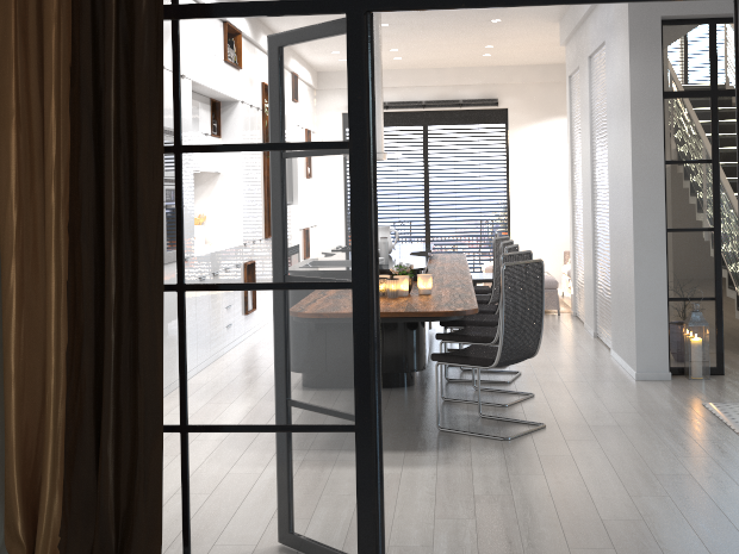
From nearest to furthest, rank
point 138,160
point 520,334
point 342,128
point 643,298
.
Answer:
point 138,160 < point 342,128 < point 520,334 < point 643,298

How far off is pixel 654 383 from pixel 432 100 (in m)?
8.99

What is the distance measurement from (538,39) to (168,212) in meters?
10.2

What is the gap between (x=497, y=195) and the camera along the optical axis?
16425 millimetres

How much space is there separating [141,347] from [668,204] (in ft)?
18.0

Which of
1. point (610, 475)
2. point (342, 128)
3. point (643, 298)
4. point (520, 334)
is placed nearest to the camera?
point (342, 128)

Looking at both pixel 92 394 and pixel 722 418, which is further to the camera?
pixel 722 418

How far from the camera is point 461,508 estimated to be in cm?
489

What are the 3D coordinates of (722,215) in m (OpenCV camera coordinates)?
(3.26, -0.58, 9.80)

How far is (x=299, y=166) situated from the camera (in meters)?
3.86

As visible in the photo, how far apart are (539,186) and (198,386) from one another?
12782mm

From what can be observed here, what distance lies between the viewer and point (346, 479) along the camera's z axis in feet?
12.9

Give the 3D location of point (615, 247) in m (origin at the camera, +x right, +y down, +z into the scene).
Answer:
(2.03, -0.25, 8.77)

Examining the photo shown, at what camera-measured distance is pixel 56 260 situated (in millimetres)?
3604

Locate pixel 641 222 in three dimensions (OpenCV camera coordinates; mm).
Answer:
(2025, -411, 7882)

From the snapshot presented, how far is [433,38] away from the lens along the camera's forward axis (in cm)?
1300

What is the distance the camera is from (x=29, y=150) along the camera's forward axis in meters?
3.64

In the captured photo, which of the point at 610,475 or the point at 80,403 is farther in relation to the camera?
the point at 610,475

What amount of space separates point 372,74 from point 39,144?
47.2 inches

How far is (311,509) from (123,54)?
1.77 meters

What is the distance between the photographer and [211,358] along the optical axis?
3940 mm

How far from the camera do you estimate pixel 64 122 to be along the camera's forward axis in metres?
3.62

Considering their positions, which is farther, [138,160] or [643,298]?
[643,298]
